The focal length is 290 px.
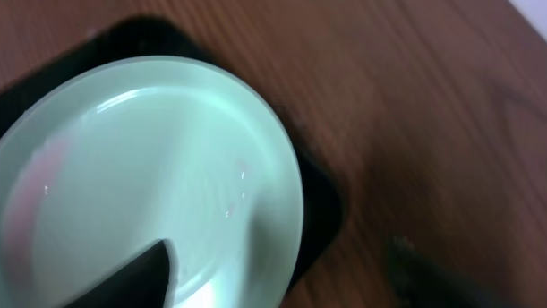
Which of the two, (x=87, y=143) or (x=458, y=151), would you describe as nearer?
(x=87, y=143)

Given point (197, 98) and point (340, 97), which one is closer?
point (197, 98)

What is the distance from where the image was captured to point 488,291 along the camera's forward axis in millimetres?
208

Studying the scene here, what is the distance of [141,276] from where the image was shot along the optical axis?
0.232ft

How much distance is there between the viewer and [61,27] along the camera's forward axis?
219mm

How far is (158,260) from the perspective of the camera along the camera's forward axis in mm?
77

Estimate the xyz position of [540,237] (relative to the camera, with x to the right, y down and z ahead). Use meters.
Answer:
(0.208, 0.065, 0.227)

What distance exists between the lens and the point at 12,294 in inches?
6.38

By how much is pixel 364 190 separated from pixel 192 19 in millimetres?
195

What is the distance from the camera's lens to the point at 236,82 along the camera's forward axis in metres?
0.18

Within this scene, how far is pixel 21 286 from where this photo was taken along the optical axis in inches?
6.44

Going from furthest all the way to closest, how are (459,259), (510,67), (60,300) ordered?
1. (510,67)
2. (459,259)
3. (60,300)

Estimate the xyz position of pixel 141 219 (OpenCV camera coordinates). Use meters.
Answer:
(-0.085, 0.042, 0.184)

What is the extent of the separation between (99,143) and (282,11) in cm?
18.4

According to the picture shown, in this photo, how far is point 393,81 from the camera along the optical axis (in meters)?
0.25

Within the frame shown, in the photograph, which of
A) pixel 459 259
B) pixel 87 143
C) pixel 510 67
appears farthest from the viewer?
pixel 510 67

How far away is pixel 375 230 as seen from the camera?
209mm

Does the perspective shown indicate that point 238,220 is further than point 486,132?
No

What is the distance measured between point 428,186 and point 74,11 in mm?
309

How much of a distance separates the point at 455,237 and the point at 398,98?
0.386ft

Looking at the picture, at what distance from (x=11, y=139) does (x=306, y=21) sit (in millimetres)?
231

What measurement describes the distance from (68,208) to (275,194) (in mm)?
130

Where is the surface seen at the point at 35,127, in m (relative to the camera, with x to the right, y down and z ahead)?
(-0.146, -0.016, 0.174)
